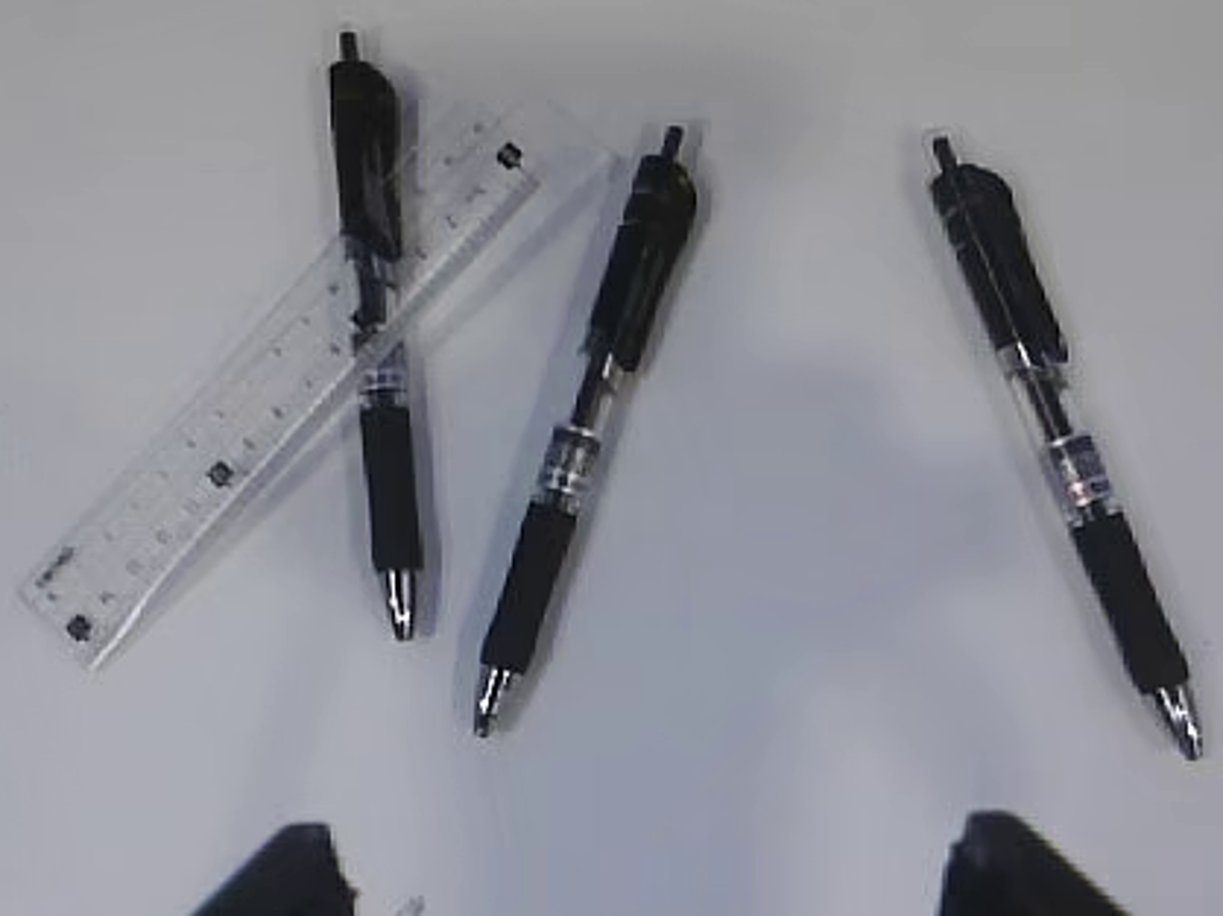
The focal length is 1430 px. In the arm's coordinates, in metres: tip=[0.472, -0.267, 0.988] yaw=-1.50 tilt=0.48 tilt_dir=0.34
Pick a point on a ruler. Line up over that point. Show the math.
Ruler: at (487, 168)
Where the gripper would land: (738, 705)
Gap right in the image ≈ -0.057 m
Gap up in the image ≈ 0.123 m
Image right, in the arm's axes = (cos(yaw), sin(yaw)) = (cos(-1.50), sin(-1.50)) = (0.071, -0.997)
Image up, in the arm's axes = (-sin(yaw), cos(yaw)) = (0.997, 0.071)
Move = gap right · image right + gap up · image up = -0.057 · (0.071, -0.997) + 0.123 · (0.997, 0.071) = (0.119, 0.066) m
Goal = tip + move = (0.472, -0.267) + (0.119, 0.066) = (0.591, -0.201) m
Distance to move = √(0.119² + 0.066²) = 0.136 m
Lined up before moving (within 0.02 m)? 0.136 ≥ 0.02, so no
